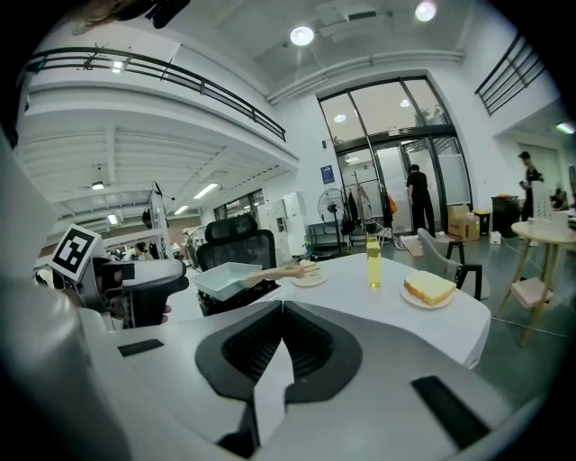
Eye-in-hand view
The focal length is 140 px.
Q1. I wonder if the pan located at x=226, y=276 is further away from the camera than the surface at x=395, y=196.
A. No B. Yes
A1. A.

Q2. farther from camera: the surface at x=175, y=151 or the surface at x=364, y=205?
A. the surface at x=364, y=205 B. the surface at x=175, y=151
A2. A.

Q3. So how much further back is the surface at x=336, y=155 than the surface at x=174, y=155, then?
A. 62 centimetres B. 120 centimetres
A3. B.

